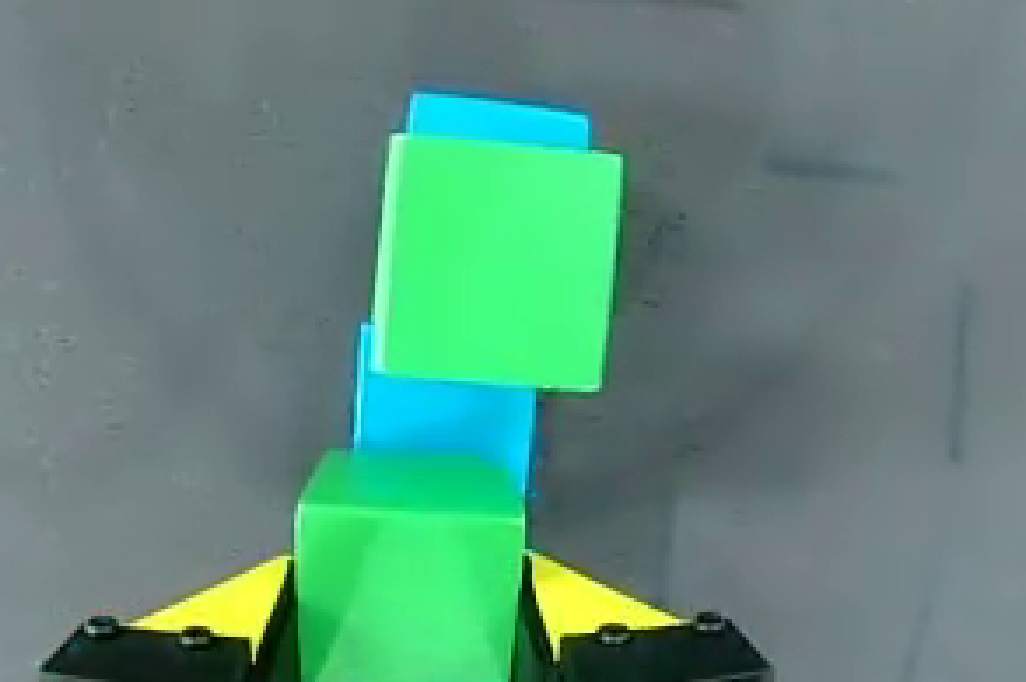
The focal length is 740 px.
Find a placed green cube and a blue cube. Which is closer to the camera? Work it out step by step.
Placed green cube: pixel (498, 236), depth ≈ 9.1 cm
Blue cube: pixel (414, 417), depth ≈ 12.0 cm
Depths: 9.1 < 12.0
Answer: placed green cube
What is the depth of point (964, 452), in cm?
15.0
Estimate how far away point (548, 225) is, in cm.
9.0
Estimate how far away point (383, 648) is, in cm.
9.1
